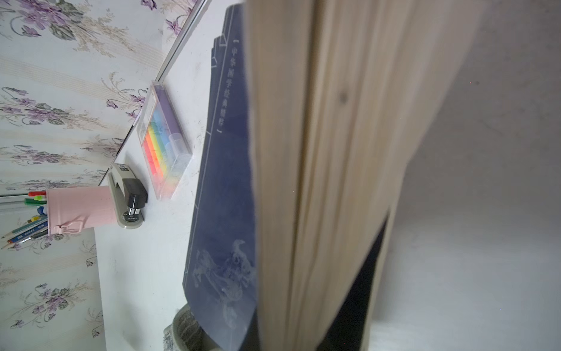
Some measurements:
depth from camera for pixel (485, 328)
Reply in plain English.
Answer: 8.9cm, roughly.
depth from camera for pixel (63, 238)
Reply in plain English.
Answer: 72.9cm, roughly.
depth from camera for pixel (493, 43)
Reply in plain English.
Answer: 8.3cm, roughly.
depth from camera for pixel (171, 238)
Reply in plain English.
Answer: 28.4cm, roughly.
depth from camera for pixel (510, 306)
Reply in plain English.
Answer: 8.4cm, roughly.
depth from camera for pixel (452, 258)
Reply in plain English.
Answer: 9.4cm, roughly.
Tell me if pixel (215, 326) is beyond 16cm from the camera.
Answer: No.
